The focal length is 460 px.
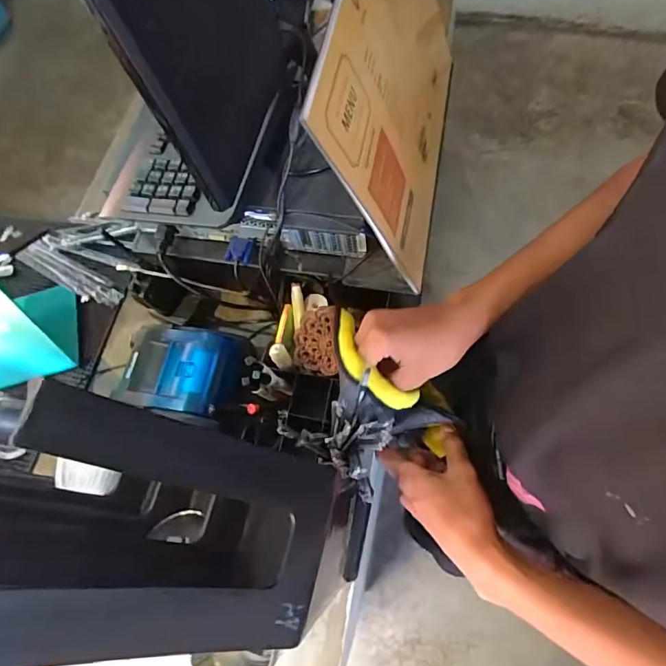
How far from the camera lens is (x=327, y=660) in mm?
564

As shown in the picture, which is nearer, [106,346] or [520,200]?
[106,346]

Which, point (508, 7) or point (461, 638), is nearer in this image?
point (461, 638)

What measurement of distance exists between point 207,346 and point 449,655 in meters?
1.210

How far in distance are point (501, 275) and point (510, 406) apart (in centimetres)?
12.7

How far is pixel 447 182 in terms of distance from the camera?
6.204 feet

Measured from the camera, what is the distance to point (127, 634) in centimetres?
24.2

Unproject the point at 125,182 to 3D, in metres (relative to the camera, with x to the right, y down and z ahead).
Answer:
(-0.247, -0.181, 0.548)

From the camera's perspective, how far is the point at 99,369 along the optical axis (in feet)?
2.377

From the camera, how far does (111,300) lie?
0.757 meters

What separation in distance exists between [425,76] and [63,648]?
5.637 ft

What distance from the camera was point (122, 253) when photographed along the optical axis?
0.787 meters

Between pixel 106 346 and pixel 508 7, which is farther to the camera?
pixel 508 7

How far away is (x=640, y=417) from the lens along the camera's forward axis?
0.770ft

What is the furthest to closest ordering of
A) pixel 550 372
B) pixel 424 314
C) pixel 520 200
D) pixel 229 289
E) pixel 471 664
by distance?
pixel 520 200 > pixel 471 664 > pixel 229 289 > pixel 424 314 > pixel 550 372

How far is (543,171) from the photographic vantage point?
193.3 centimetres

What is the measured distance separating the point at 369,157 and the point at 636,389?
0.304 metres

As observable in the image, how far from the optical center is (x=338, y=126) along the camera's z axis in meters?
0.383

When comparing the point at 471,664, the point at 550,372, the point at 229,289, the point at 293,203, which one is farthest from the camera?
the point at 471,664

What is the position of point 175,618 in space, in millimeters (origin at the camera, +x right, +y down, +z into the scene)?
(-84, 151, 260)

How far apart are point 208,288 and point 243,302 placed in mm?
56

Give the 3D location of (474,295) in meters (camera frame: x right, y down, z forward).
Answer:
(0.138, -0.038, 0.443)

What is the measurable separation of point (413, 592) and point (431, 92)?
1.629 m
